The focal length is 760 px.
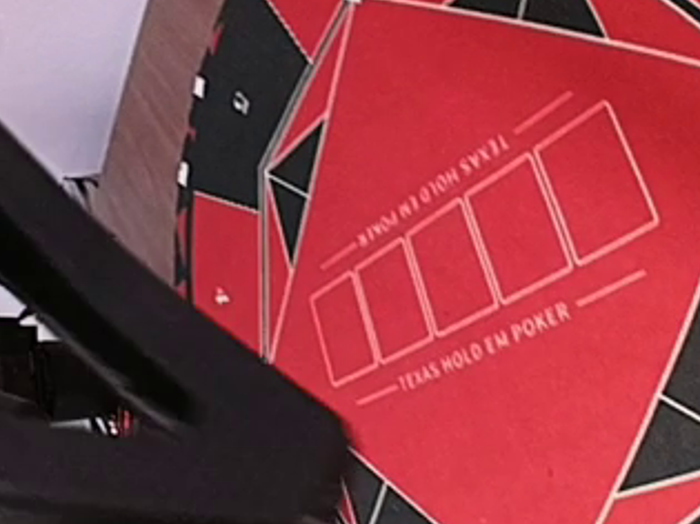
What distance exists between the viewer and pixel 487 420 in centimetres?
28.6

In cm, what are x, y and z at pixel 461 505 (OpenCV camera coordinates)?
(4.6, 9.9, 29.6)

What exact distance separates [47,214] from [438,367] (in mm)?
237

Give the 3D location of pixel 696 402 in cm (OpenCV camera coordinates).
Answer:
(10.9, 4.4, 21.8)

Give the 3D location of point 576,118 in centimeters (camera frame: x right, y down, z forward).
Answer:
(7.9, -5.0, 25.3)

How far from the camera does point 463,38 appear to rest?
0.959 ft

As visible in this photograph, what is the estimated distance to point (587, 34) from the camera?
0.811ft

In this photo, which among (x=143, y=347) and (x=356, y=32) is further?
(x=356, y=32)

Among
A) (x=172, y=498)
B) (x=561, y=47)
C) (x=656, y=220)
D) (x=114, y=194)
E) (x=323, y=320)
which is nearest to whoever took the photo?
(x=172, y=498)

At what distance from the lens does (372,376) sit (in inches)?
13.33

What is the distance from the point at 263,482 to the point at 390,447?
0.273 m

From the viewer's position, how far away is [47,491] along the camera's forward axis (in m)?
0.059

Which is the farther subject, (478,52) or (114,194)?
(114,194)

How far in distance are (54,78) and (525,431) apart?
0.519m

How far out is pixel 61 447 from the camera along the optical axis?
63mm

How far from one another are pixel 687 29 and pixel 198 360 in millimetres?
206

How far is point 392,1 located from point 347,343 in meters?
0.158

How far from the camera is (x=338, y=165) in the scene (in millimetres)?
355

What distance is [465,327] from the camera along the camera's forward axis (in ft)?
0.967

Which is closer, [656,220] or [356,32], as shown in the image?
[656,220]

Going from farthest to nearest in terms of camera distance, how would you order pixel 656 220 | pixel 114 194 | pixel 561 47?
pixel 114 194
pixel 561 47
pixel 656 220

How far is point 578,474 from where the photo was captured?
25.2 centimetres
